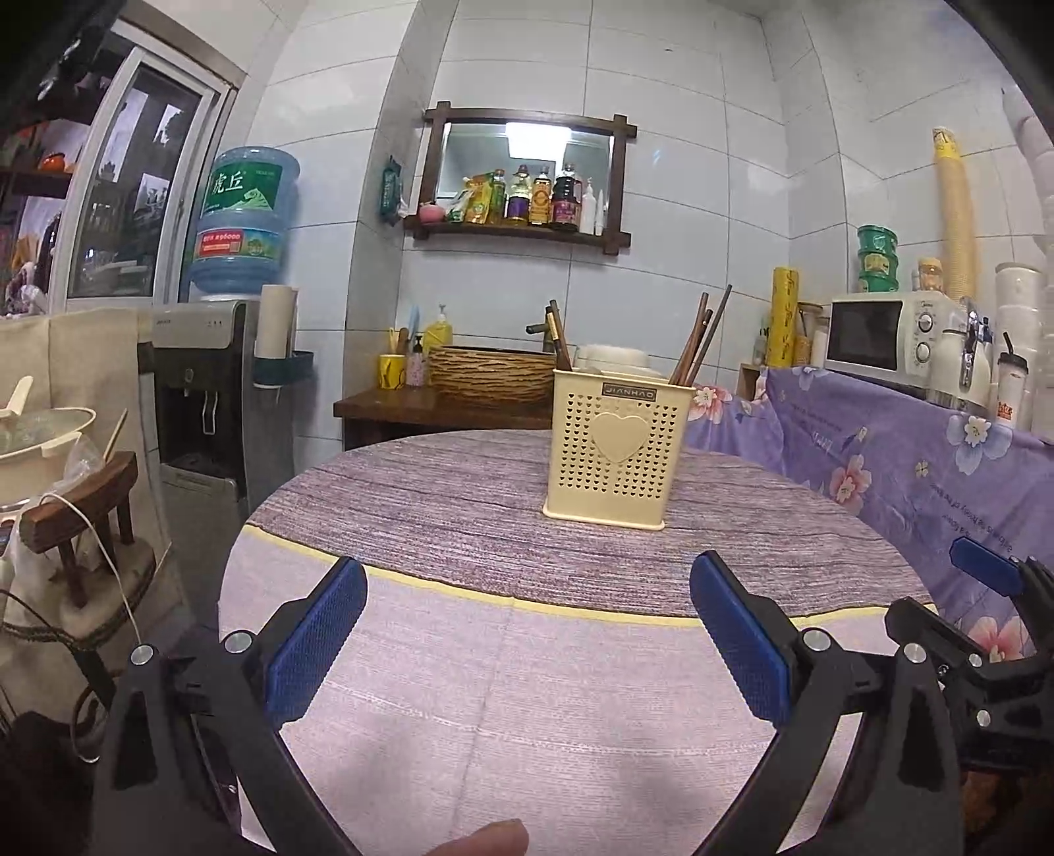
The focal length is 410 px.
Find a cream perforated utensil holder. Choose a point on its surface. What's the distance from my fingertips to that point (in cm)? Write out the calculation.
Where the fingertips would meet: pixel (527, 547), depth ≈ 13.1 cm
Cream perforated utensil holder: pixel (616, 429), depth ≈ 38.6 cm
Forward = object depth - fingertip depth = 38.6 - 13.1 = 25.5 cm
Right of the fingertips ≈ 8.6 cm
Down from the fingertips ≈ -4.7 cm
Straight-line distance = sqrt(forward^2 + right^2 + down^2) = sqrt(25.5^2 + 8.6^2 + (-4.7)^2) = 27.3 cm
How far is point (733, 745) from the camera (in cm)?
14.7
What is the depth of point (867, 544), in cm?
36.7
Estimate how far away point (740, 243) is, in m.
1.25
